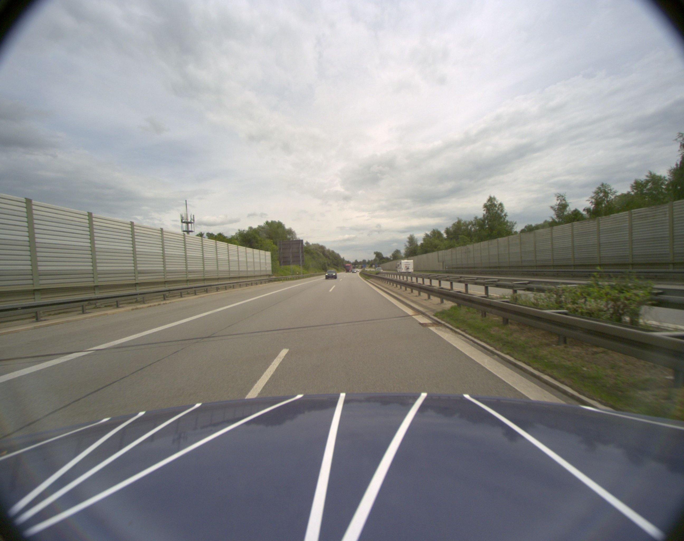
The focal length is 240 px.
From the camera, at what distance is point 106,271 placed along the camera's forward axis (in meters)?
11.1

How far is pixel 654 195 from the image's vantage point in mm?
25696

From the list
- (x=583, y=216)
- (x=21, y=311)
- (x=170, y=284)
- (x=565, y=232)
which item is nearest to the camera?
(x=21, y=311)

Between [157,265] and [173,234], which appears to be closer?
[157,265]

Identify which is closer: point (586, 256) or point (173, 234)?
point (173, 234)

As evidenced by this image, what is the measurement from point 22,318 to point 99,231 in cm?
513

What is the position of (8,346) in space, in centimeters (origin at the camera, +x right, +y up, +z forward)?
(-806, -177, 578)

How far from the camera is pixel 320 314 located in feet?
29.7

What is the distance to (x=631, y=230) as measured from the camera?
51.7ft

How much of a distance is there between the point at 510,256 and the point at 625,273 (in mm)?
12964

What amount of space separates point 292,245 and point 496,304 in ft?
169

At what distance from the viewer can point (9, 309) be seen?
25.7 ft

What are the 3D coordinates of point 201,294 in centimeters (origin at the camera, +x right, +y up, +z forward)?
(-1035, -152, 1747)

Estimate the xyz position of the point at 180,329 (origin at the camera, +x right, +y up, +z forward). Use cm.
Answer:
(-482, -166, 712)

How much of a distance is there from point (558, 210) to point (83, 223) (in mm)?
63982

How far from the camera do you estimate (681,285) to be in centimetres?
1272

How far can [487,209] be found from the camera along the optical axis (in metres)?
44.6

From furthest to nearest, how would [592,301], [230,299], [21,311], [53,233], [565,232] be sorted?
[565,232], [230,299], [53,233], [21,311], [592,301]

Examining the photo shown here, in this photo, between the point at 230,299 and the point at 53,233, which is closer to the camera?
the point at 53,233

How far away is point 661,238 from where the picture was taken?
14.3m

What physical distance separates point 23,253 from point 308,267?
224ft

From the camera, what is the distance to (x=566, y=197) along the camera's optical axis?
4519cm

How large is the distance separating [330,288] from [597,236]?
812 inches
